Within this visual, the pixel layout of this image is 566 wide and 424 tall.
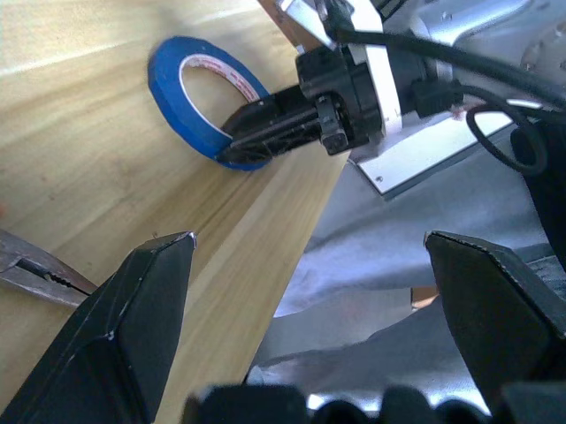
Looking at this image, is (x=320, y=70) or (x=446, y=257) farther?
(x=320, y=70)

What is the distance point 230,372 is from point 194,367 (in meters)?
0.021

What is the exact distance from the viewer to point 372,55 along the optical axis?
17.3 centimetres

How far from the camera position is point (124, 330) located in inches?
2.39

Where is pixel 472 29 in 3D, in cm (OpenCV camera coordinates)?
(10.2, -9.9, 18.5)

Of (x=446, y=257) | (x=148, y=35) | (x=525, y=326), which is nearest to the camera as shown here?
(x=525, y=326)

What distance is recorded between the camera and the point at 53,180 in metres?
0.158

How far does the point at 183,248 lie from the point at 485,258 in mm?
74

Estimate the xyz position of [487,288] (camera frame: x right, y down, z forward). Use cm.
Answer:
(4.5, 1.6, 7.5)

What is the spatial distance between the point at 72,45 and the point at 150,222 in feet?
0.376

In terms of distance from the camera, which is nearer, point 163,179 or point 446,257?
point 446,257

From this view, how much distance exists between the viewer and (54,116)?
0.565ft

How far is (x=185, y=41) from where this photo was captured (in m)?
0.257

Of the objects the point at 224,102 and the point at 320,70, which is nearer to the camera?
the point at 320,70

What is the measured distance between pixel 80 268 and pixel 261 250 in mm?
114

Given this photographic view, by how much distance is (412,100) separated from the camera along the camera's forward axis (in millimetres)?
186

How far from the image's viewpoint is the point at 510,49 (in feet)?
0.615

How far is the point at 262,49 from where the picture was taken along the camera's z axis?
0.358 meters

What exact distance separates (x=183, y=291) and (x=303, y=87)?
135 millimetres

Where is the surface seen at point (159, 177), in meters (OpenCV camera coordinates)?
(-0.071, -0.021, 0.201)

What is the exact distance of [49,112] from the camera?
172 millimetres

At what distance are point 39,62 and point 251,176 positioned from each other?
141mm

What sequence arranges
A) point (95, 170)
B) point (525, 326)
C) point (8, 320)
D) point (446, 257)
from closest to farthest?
point (525, 326)
point (446, 257)
point (8, 320)
point (95, 170)
